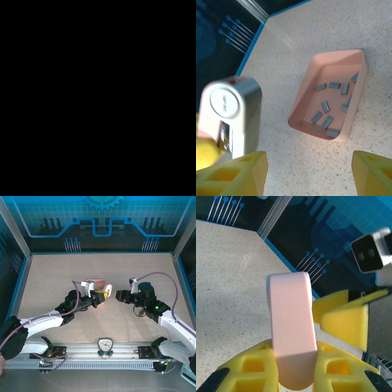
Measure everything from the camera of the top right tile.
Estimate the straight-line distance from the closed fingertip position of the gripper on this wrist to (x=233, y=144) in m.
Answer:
0.055

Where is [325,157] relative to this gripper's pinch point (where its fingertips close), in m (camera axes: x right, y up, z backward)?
(0.051, -0.077, -0.206)

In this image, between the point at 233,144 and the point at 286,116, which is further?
the point at 286,116

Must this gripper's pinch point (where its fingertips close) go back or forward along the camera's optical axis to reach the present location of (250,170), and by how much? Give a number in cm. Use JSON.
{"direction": "back", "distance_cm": 2.1}

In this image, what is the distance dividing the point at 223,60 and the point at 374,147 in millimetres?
711

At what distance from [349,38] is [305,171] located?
12.62 inches

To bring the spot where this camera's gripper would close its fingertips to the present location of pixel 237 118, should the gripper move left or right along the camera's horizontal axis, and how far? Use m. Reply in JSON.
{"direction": "left", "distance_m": 0.044}

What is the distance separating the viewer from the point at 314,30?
1.615ft

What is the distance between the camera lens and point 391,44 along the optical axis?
0.300m

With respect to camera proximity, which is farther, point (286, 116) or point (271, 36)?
point (271, 36)

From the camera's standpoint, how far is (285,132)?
0.393 metres

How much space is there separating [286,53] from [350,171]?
41.0 cm

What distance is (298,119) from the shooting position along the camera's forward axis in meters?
0.359

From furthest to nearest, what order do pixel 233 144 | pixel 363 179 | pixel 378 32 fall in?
pixel 378 32 → pixel 233 144 → pixel 363 179

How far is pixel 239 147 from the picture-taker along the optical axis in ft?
0.372

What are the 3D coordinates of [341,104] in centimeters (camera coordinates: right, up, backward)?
(9.6, -1.4, -31.8)

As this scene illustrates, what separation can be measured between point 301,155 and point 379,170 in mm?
286

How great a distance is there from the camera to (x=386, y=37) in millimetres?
314

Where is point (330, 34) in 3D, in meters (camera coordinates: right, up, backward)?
(0.100, 0.177, -0.436)

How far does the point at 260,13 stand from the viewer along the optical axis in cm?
80.5

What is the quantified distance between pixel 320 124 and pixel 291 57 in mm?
264

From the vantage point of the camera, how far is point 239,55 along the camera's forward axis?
789 millimetres

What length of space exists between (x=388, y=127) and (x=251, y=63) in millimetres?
587

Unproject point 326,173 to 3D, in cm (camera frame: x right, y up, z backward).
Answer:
(5.9, -13.7, -28.3)

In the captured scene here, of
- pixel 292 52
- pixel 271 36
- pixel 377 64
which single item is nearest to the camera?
pixel 377 64

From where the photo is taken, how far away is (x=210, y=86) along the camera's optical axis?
10.3 centimetres

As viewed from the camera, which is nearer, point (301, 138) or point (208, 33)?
point (301, 138)
